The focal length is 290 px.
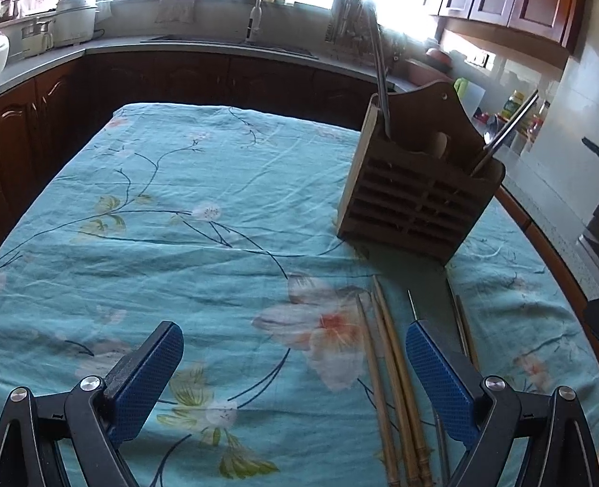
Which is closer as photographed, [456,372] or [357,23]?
[456,372]

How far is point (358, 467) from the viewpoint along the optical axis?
144 mm

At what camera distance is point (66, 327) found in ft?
0.519

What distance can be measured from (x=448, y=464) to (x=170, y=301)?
0.244m

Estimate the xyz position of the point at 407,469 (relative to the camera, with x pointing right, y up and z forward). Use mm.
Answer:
(73, -151, 144)

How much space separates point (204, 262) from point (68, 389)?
0.502ft

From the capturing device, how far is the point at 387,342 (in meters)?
0.221

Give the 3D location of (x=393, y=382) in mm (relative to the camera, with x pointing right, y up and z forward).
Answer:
(71, -103, 195)

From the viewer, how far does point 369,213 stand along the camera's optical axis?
286 mm

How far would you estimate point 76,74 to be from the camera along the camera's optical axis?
32.98 inches

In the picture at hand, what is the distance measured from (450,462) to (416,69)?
67.81 inches

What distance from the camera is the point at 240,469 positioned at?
5.14 inches

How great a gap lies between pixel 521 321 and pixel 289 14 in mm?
1696

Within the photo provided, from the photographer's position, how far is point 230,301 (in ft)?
0.718

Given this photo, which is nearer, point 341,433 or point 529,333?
point 341,433

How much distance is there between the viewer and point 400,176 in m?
0.255

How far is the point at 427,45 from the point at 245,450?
6.384ft

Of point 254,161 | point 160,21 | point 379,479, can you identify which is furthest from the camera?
point 160,21

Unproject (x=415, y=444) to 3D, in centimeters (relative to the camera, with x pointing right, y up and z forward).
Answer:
(8.2, -14.1, 15.9)

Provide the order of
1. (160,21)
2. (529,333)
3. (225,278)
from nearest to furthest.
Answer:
(225,278) < (529,333) < (160,21)

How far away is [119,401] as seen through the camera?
0.062 m

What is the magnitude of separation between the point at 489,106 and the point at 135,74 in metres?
1.681

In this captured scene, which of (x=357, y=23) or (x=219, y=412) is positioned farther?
(x=357, y=23)
